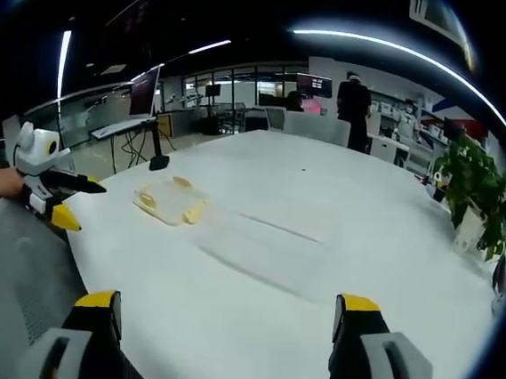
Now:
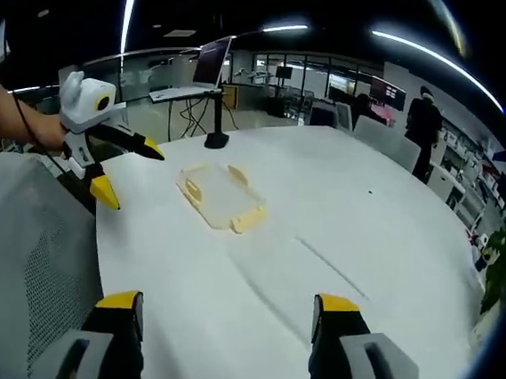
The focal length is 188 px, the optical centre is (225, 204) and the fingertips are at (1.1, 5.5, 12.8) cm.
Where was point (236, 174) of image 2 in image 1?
[181, 182]
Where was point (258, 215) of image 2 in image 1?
[205, 206]
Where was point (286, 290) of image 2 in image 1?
[245, 253]
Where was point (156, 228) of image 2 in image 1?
[122, 236]
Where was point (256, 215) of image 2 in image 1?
[203, 206]
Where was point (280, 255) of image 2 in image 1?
[232, 230]
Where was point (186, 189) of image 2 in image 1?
[141, 202]
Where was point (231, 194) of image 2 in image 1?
[180, 197]
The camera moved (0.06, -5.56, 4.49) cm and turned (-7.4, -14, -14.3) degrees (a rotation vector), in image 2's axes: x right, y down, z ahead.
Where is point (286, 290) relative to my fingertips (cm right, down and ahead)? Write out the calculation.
Match in image 1: (245, 253)
Lens distortion: too large to triangulate
Estimated depth ≈ 20.3 cm
Right of the camera ≈ 7.5 cm
Down from the camera ≈ 10.5 cm
Offset = (right, down, depth) - fingertips = (7.5, 10.5, 20.3) - (1.1, 5.5, 12.8) = (6.4, 5.0, 7.5) cm
If I closed now, would that point be between the fingertips? no
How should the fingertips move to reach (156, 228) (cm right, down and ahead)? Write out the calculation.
Match in image 1: (122, 236)
Lens distortion: large, but it has little effect on this depth
Without the rotation = (122, 236) rotated by (7.4, 14, 14.3) degrees = (174, 191)
Parallax in y = 191 - 228 = -37 px
Pixels from centre = 191 - 204 = -13 px
Depth = (focal length · move down - pixels from centre · move ahead) / parallax = (188 · (-5.56) - (-13) · 4.49) / (-37) = (-1045.28 - (-58.37)) / (-37) = -986.91 / (-37) = 26.7 cm
Right of the camera ≈ -10.5 cm
Down from the camera ≈ 3.6 cm
Offset = (right, down, depth) - fingertips = (-10.5, 3.6, 26.7) - (1.1, 5.5, 12.8) = (-11.6, -1.9, 13.9) cm
If I closed now, would that point be between the fingertips? no
